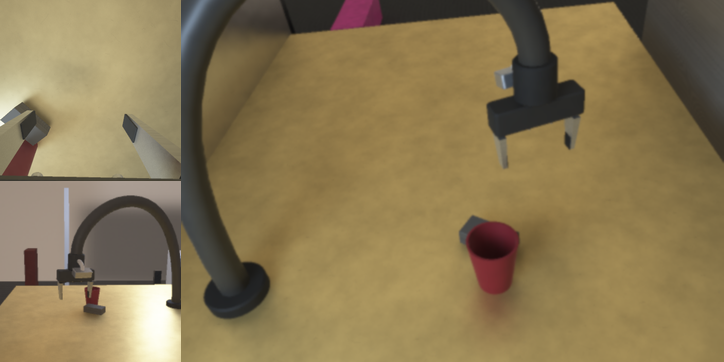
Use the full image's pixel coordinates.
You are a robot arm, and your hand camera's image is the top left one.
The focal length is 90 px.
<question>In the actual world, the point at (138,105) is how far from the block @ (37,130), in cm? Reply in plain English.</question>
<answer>They're about 21.7 centimeters apart.</answer>
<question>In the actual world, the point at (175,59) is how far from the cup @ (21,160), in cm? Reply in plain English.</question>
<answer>They're about 34.4 centimeters apart.</answer>
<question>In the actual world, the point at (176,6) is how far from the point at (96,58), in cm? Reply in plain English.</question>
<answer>They're about 15.5 centimeters apart.</answer>
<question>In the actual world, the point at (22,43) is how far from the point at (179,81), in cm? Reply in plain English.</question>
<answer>They're about 31.4 centimeters apart.</answer>
